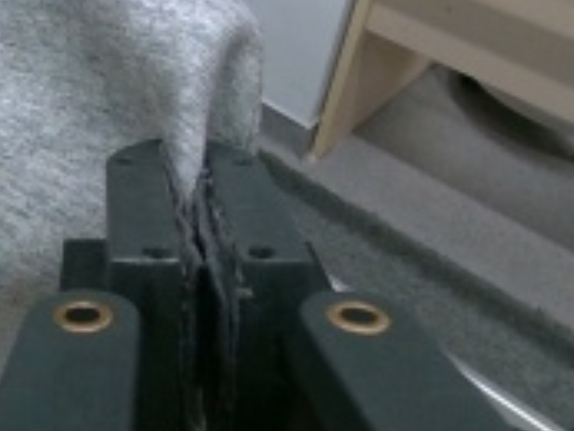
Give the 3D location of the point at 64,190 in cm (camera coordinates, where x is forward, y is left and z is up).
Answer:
(11.8, 3.7, 0.4)

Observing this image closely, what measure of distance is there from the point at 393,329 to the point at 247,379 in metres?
0.018

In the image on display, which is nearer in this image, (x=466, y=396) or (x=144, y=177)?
(x=466, y=396)

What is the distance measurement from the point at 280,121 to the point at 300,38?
7.96 inches

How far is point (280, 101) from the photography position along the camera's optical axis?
1563 millimetres

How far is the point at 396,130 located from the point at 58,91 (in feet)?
5.367

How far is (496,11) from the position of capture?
126.6cm

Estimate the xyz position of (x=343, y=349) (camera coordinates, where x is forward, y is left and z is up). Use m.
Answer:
(0.068, -0.005, -0.012)

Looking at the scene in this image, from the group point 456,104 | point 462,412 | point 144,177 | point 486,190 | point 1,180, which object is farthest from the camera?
point 456,104

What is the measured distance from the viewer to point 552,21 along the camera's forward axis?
48.39 inches

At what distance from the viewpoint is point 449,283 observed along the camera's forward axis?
1.411m

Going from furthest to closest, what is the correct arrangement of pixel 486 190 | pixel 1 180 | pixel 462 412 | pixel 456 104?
pixel 456 104
pixel 486 190
pixel 1 180
pixel 462 412

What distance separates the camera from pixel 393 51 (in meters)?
1.620

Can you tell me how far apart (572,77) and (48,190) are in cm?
125.9

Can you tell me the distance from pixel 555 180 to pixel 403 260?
471 millimetres

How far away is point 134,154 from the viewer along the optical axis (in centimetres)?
10.7

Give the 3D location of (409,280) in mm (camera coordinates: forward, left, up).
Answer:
(1399, -209, -113)

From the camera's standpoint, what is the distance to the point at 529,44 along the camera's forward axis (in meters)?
1.267

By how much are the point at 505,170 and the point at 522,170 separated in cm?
3.8

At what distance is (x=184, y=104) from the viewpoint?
4.22 inches

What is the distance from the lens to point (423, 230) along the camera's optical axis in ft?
4.931

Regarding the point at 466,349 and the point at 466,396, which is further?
the point at 466,349

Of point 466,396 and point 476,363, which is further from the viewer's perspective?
point 476,363
